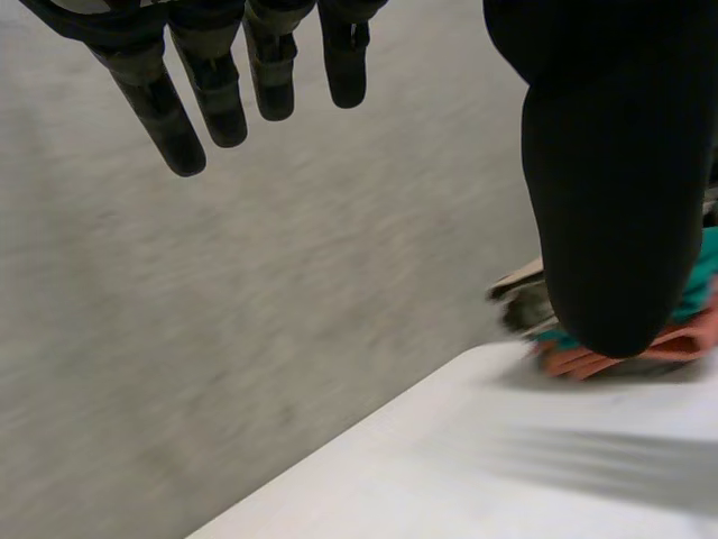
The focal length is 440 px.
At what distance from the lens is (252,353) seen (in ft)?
2.152

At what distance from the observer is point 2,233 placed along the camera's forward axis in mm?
510

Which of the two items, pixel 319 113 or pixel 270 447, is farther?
pixel 319 113

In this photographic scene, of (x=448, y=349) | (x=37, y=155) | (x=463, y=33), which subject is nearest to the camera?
(x=37, y=155)

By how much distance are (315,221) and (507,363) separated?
0.400 meters

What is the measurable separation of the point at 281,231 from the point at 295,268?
0.213ft

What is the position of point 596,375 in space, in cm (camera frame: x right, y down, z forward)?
(30.1, 13.1, 55.8)

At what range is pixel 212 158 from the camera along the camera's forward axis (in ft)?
2.206

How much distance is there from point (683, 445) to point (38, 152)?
763mm

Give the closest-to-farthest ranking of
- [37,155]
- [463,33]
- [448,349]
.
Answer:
[37,155] < [448,349] < [463,33]

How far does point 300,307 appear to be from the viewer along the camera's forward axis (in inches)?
28.16

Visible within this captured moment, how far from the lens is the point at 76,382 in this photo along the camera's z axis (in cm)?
52.4

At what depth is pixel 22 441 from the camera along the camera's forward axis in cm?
48.5

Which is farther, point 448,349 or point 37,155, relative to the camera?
point 448,349

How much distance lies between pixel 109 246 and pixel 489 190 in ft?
2.743

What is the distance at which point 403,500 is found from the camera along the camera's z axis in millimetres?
446

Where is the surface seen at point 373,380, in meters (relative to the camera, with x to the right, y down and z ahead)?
(0.023, 0.187, 0.771)

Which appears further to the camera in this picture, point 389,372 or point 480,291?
point 480,291

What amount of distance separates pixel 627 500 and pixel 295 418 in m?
0.459

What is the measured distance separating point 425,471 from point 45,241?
1.725ft

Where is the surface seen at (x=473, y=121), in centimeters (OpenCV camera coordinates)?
(28.3, -37.6, 109.1)

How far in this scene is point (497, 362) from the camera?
75.1 centimetres

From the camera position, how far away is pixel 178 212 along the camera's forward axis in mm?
629
